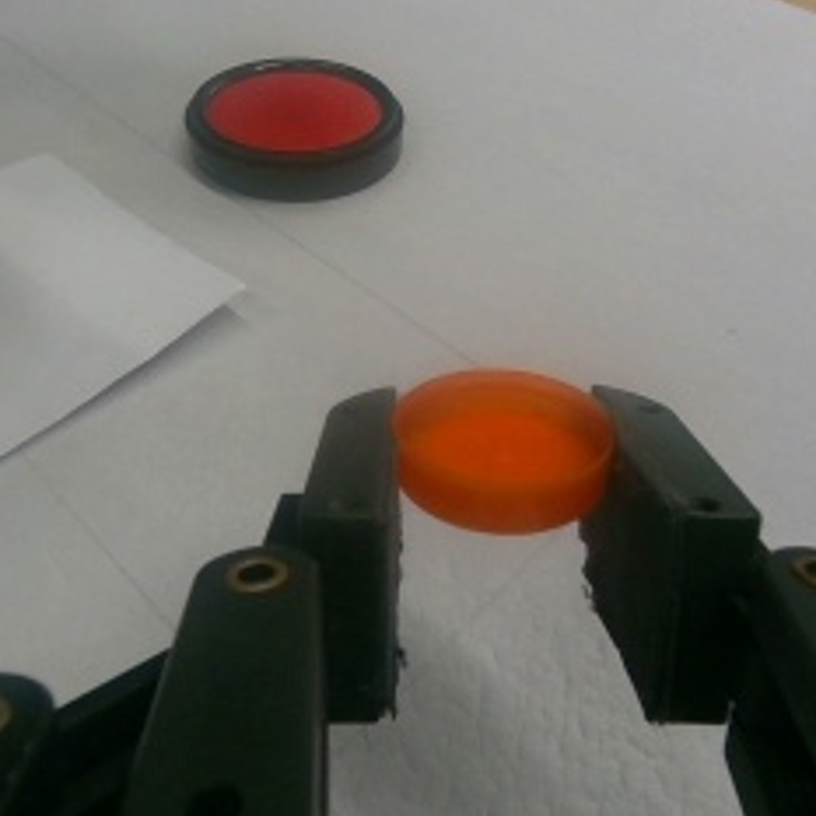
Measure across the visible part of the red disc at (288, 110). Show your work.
Real span ≈ 5.4 cm
Endpoints: (208, 110), (379, 110)
Apparent span = 379 - 208 = 171 px
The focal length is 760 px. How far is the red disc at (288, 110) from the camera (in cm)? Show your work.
Distance from the camera = focal length · real span / apparent span = 760 · 5.4 / 171 = 24.0 cm
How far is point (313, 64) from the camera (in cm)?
26.0
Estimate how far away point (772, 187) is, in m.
0.251
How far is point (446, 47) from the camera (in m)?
0.307
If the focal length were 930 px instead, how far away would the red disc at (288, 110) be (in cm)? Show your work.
Distance from the camera = focal length · real span / apparent span = 930 · 5.4 / 171 = 29.4 cm
